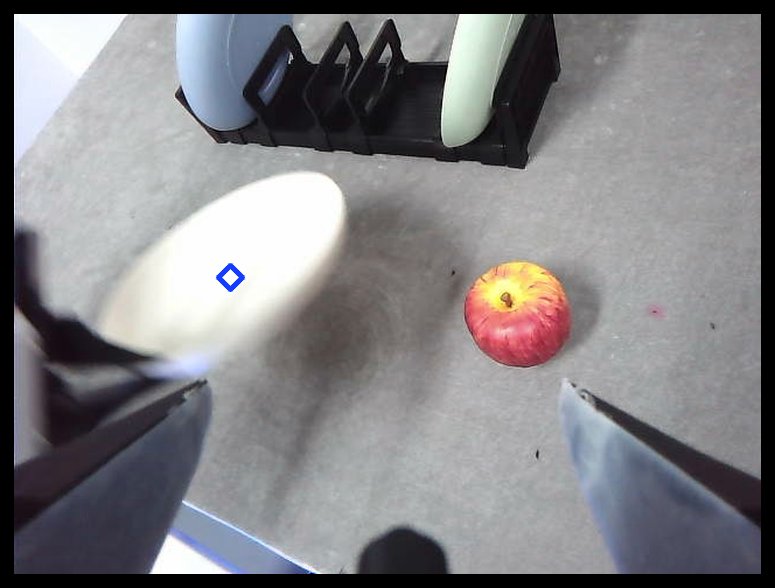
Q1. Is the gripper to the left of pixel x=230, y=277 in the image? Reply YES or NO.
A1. NO.

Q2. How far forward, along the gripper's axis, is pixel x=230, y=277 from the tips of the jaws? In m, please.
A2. About 0.279 m.

